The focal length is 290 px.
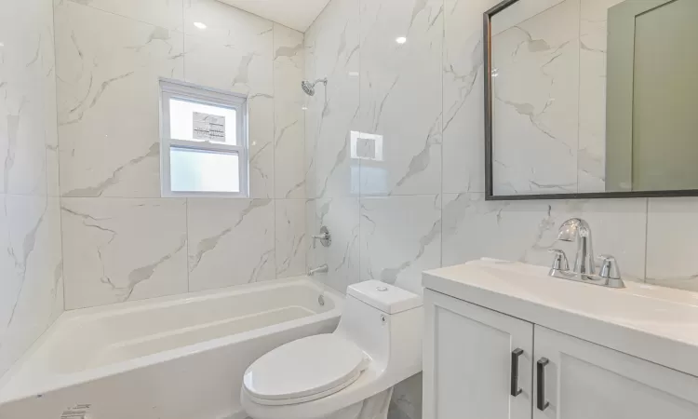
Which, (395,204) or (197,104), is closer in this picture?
(395,204)

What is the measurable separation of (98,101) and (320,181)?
1496 mm

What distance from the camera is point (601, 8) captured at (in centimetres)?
85

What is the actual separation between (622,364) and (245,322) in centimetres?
211

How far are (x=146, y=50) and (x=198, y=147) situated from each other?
0.67 m

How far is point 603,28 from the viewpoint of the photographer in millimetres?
851

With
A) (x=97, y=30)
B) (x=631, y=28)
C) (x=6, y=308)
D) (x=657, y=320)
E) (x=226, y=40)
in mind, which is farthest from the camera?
(x=226, y=40)

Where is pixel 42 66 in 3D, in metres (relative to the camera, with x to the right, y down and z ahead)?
(-1.58, -0.73, 1.47)

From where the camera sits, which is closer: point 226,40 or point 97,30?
point 97,30

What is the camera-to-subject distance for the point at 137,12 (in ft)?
6.10

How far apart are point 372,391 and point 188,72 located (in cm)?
227

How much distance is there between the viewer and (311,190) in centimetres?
246

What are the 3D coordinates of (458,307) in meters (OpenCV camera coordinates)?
(0.32, 0.28, 0.83)

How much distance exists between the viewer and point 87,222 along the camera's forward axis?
177cm

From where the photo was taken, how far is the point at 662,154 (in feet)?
2.50

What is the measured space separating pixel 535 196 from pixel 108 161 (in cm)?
233

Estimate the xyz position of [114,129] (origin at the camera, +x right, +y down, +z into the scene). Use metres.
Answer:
(-1.49, -0.50, 1.82)

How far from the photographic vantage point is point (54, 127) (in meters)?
1.64

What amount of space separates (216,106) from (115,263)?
51.2 inches

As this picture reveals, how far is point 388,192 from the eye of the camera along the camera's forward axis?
164 cm

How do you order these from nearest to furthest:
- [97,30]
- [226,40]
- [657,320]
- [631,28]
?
1. [657,320]
2. [631,28]
3. [97,30]
4. [226,40]

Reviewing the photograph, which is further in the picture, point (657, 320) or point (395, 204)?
point (395, 204)

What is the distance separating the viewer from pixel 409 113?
1491 mm
